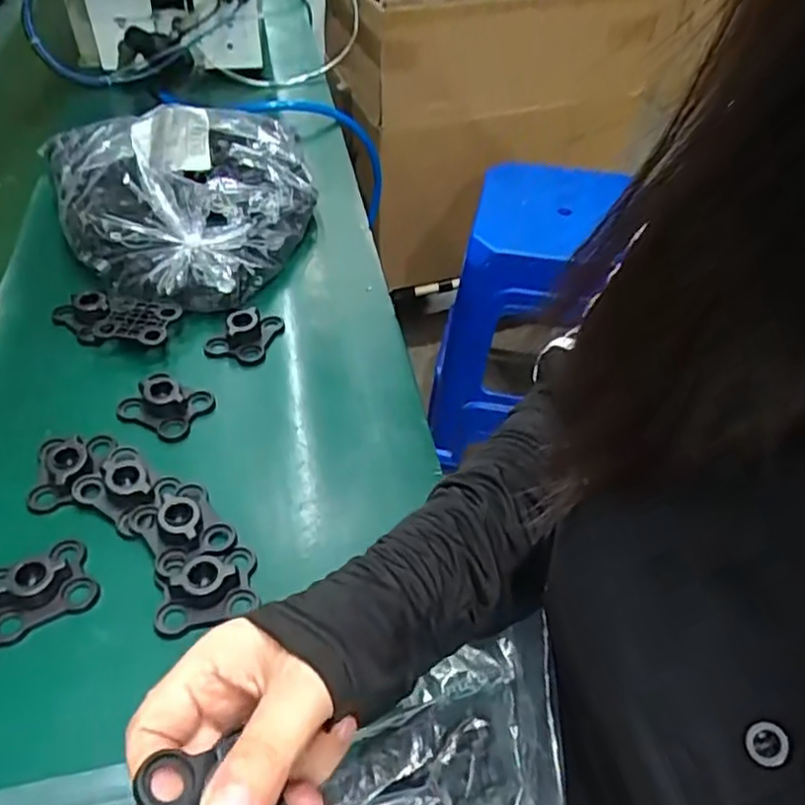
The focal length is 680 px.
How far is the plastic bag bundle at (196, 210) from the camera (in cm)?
66.1
